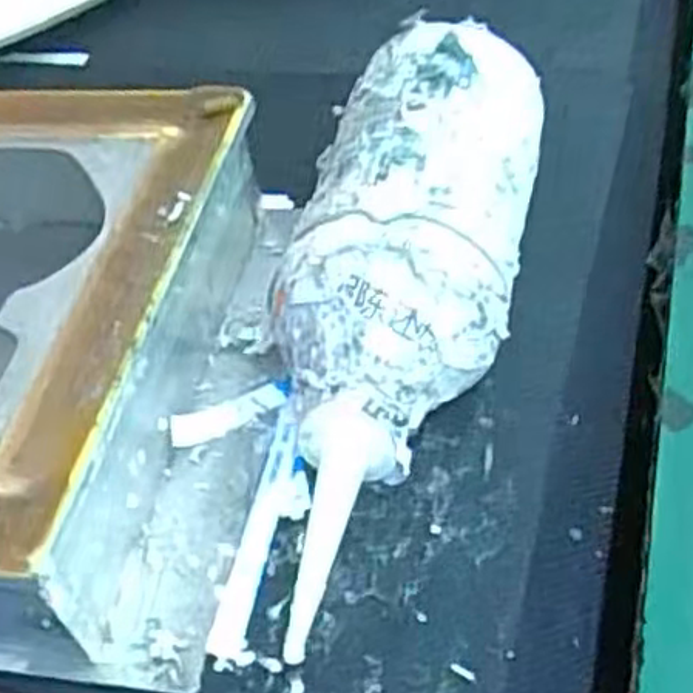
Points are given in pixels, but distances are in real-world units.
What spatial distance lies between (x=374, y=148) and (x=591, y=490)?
0.416ft

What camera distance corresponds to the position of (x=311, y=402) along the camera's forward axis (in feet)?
0.90

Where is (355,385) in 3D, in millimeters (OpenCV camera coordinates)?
(3, 11, 273)

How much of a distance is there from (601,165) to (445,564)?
193 millimetres

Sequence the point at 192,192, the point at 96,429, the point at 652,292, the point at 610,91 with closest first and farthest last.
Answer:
the point at 96,429 → the point at 192,192 → the point at 652,292 → the point at 610,91

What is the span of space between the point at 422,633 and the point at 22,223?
25.5cm

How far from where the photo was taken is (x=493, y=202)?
299mm

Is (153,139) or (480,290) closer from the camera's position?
(480,290)

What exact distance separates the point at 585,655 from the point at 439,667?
0.04m

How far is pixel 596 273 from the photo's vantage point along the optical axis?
1.184 ft

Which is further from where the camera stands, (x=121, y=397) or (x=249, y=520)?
(x=249, y=520)

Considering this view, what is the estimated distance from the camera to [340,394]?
0.894 feet

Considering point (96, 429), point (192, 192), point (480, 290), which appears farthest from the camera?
point (192, 192)

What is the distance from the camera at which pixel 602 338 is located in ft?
1.12

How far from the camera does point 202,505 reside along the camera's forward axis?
30.7 centimetres

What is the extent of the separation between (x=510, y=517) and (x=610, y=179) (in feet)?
0.54

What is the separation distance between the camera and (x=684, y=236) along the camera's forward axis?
32.5 cm

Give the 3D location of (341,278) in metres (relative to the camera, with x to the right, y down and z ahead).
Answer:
(-0.001, -0.019, 0.279)

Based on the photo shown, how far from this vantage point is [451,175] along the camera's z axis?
11.54 inches

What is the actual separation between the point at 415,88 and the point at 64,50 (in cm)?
24.4

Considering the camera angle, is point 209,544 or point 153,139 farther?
point 153,139

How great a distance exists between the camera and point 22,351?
28.3cm

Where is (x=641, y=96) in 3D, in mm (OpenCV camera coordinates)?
(125, -106, 412)
